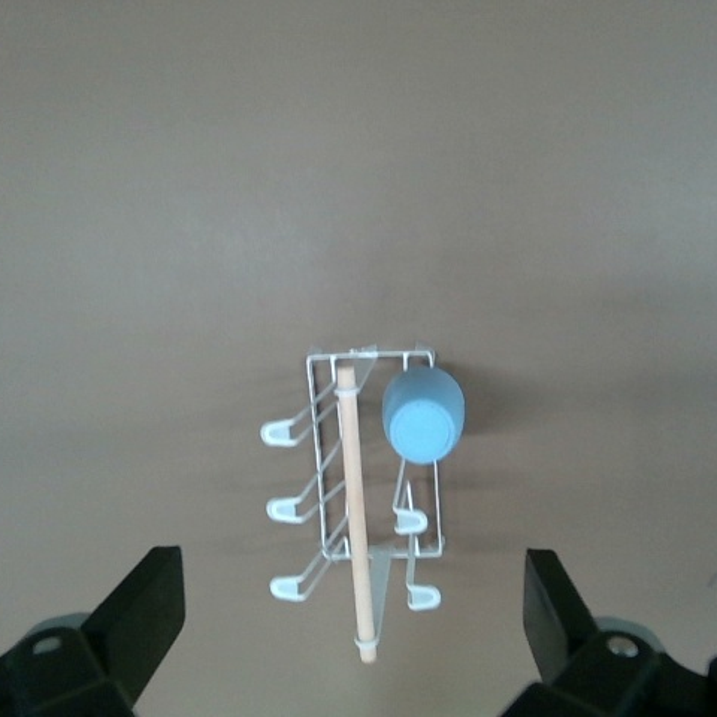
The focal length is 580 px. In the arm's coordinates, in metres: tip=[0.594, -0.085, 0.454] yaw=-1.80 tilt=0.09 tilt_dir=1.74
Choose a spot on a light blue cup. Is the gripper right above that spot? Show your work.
Light blue cup: pixel (423, 402)
Going straight down, the gripper lands at: (409, 394)
Gap right in the image ~ 0.011 m
Gap up in the image ~ -0.005 m
Image right, in the arm's axes = (cos(yaw), sin(yaw)) = (cos(-1.80), sin(-1.80)) = (-0.227, -0.974)
Image up, in the arm's axes = (-sin(yaw), cos(yaw)) = (0.974, -0.227)
Move = gap right * image right + gap up * image up = 0.011 * (-0.227, -0.974) + (-0.005) * (0.974, -0.227) = (-0.007, -0.010) m
Target = tip + move = (0.594, -0.085) + (-0.007, -0.010) = (0.587, -0.095) m
Distance to move = sqrt((-0.007)**2 + (-0.010)**2) = 0.012 m
Lined up (within 0.02 m)? 0.012 < 0.02, so yes
